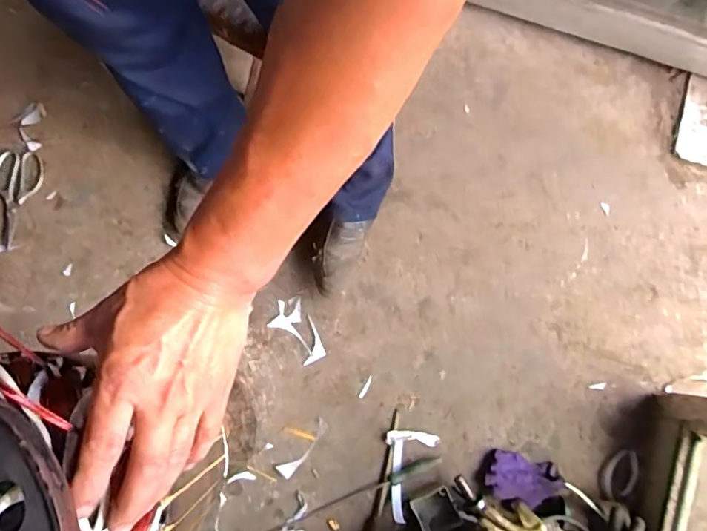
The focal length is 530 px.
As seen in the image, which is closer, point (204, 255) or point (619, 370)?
point (204, 255)

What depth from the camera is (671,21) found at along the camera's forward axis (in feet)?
3.490

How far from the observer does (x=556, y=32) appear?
1.140 metres

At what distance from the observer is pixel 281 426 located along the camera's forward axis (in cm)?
99.5

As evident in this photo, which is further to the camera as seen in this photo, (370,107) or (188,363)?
(188,363)

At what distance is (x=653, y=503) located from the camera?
0.892m

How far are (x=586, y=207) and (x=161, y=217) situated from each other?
0.851 metres

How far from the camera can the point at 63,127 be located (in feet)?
3.469

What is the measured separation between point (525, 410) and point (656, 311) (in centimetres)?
32.2

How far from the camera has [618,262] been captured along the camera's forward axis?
1044mm

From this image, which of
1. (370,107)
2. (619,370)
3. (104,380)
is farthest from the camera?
(619,370)

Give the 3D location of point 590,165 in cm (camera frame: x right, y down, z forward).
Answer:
(48.5, -20.6, 108.0)

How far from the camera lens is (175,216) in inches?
39.60

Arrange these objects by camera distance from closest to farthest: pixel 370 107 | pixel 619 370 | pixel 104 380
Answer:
1. pixel 370 107
2. pixel 104 380
3. pixel 619 370

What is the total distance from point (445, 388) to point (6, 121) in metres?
1.009

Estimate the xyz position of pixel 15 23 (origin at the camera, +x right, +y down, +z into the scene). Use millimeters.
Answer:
(-702, -503, 1097)

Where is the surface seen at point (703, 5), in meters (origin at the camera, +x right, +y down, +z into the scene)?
(0.723, -0.537, 1.090)

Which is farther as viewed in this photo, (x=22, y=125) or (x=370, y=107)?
(x=22, y=125)

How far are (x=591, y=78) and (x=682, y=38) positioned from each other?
184 mm

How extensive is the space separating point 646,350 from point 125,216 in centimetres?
104.9

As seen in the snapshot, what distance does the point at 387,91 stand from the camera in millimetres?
265

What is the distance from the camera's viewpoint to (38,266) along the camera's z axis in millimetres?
1015

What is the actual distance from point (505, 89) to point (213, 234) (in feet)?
3.223
